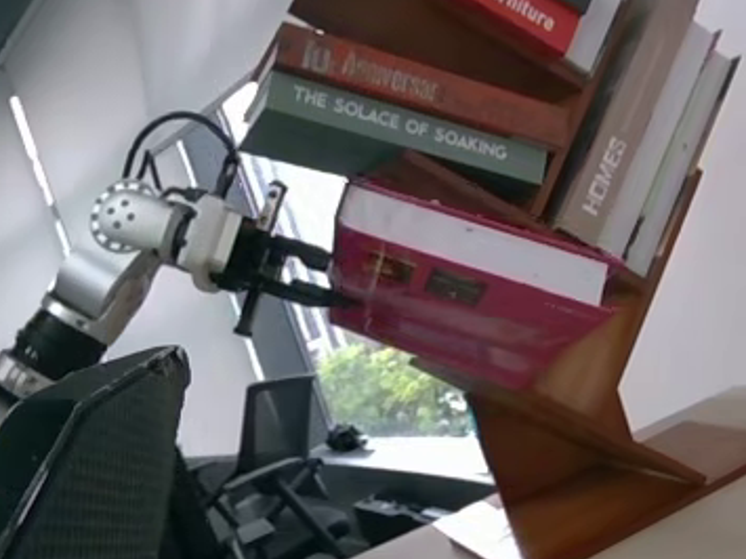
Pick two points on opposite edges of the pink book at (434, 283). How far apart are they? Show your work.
Actual span: about 16.6 cm
Edges: (334, 253), (589, 331)
Span in pixels = sqrt((589 - 334)^2 + (331 - 253)^2) = 267 px
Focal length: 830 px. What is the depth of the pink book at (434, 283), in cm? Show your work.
Distance from the camera = focal length * actual span / span in pixels = 830 * 16.6 / 267 = 51.6 cm
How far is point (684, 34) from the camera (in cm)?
60.3
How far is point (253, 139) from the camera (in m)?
0.54
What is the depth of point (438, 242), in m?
0.49
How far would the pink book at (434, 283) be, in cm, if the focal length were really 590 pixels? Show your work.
Distance from the camera = focal length * actual span / span in pixels = 590 * 16.6 / 267 = 36.7 cm
